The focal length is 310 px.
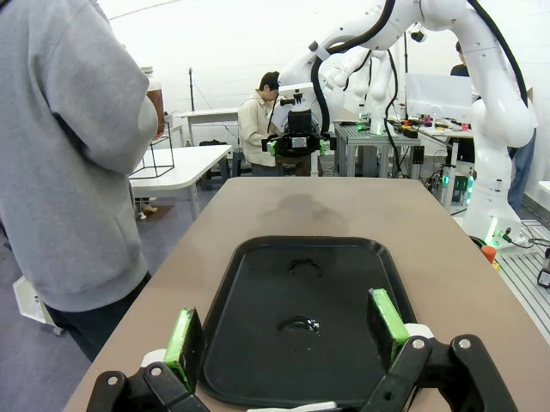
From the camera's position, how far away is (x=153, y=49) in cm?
348.8

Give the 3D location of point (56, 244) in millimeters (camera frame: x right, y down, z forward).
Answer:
(-333, 50, 389)

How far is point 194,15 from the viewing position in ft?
10.701

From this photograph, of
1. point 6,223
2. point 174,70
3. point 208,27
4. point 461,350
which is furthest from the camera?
point 174,70

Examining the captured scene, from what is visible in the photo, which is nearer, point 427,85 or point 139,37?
point 427,85

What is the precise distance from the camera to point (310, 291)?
1.455 feet

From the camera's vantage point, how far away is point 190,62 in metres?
3.542

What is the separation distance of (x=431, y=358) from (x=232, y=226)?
58.2 cm

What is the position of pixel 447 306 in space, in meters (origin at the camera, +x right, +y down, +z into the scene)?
(0.246, 0.137, 0.385)

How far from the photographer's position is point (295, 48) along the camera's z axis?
3.347 metres

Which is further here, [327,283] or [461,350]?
[327,283]

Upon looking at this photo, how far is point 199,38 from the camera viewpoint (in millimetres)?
3392

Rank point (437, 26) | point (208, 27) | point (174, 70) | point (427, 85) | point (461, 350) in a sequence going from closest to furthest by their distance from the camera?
point (461, 350)
point (437, 26)
point (427, 85)
point (208, 27)
point (174, 70)

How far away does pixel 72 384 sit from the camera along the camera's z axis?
103.1cm

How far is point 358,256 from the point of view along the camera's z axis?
20.50 inches

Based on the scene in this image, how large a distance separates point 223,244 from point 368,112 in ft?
7.403

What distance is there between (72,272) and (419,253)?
593mm

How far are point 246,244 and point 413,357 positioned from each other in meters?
0.482

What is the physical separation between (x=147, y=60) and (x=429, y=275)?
423.5 centimetres

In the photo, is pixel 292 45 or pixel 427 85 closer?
pixel 427 85

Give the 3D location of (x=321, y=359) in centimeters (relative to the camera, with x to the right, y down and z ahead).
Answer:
(5.3, 17.0, 32.8)

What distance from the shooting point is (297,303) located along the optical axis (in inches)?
16.62

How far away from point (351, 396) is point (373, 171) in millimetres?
2684
